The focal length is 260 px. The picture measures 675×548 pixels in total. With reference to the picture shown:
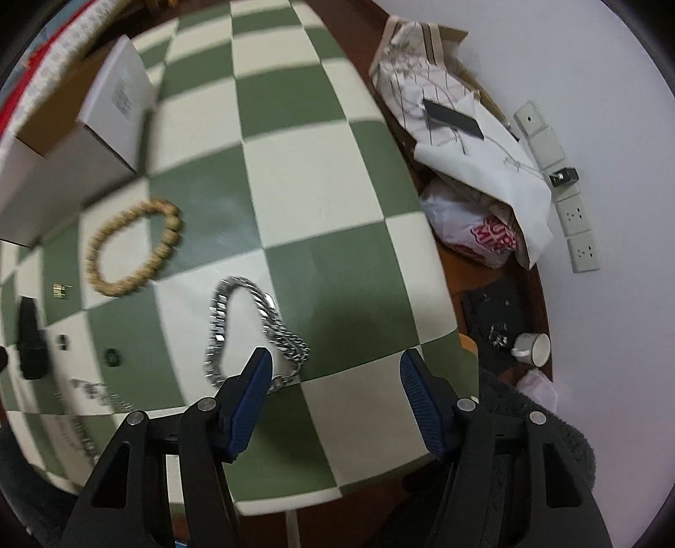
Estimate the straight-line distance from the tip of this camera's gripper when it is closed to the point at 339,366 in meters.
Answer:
0.016

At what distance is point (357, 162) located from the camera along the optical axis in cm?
15.5

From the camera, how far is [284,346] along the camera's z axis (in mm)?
140

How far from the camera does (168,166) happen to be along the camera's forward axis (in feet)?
0.459

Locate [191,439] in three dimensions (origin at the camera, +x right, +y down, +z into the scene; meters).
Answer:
(-0.041, 0.044, 0.056)

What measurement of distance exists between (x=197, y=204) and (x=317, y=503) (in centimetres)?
21.4

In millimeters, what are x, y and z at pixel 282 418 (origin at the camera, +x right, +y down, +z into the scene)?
(-32, 77, 136)

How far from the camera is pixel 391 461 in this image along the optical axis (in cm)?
14.1

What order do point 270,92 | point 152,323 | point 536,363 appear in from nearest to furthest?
point 152,323 < point 270,92 < point 536,363

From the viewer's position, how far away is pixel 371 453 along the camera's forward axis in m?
0.140

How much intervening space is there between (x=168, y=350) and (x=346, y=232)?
131 mm

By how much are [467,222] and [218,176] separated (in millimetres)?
512

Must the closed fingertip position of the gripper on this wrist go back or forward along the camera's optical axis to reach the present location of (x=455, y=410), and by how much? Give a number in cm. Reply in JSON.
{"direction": "back", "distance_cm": 5.8}

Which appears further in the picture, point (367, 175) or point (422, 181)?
point (422, 181)

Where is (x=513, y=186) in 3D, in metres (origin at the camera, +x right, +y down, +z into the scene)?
(0.333, -0.187, 0.378)

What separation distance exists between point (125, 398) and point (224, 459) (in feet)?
0.422

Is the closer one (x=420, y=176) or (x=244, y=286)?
(x=244, y=286)

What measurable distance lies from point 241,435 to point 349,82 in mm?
235

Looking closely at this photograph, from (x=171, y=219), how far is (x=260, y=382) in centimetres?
11.0

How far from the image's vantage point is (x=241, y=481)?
128 millimetres

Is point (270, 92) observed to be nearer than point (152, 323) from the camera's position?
No

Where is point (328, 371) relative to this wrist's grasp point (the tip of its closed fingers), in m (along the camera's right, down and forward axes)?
(-0.006, 0.012, 0.013)

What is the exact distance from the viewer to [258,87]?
15.3cm

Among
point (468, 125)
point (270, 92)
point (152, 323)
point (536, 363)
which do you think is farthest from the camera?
point (536, 363)

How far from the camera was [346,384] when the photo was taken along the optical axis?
0.468 ft

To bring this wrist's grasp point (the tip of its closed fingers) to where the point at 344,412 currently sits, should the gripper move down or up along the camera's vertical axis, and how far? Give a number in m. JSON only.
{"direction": "down", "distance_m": 0.038}

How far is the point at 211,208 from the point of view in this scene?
0.465 feet
